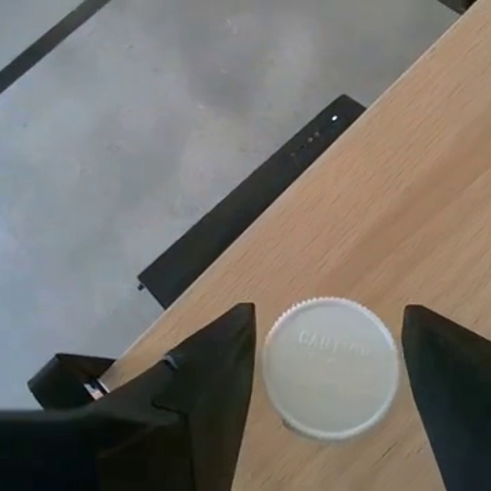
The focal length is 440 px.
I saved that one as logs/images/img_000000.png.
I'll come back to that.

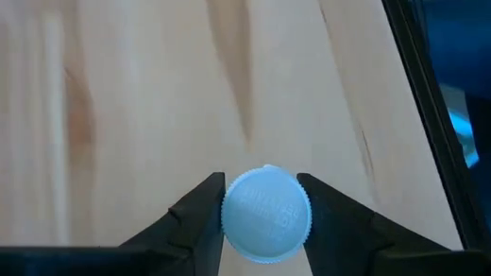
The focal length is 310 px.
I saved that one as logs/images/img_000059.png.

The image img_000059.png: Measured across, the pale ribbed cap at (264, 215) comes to 26 millimeters.
